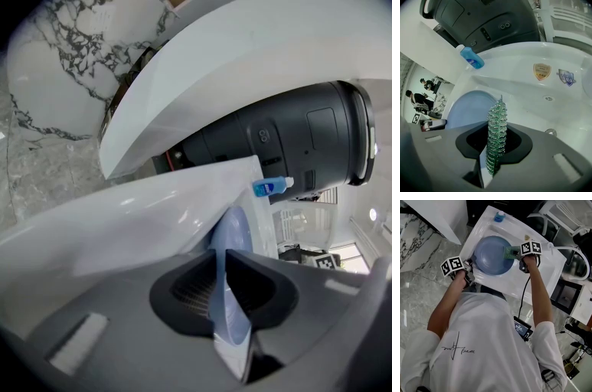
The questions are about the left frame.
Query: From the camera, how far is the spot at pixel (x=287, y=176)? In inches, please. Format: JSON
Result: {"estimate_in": 16.2}
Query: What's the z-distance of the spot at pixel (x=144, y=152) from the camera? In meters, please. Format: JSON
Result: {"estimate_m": 0.488}
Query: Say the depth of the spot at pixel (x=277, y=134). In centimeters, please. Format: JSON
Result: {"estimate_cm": 34.5}
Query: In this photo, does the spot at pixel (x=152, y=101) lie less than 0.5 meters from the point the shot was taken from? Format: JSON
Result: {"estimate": true}
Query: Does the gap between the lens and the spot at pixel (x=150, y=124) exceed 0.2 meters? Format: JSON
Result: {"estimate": true}
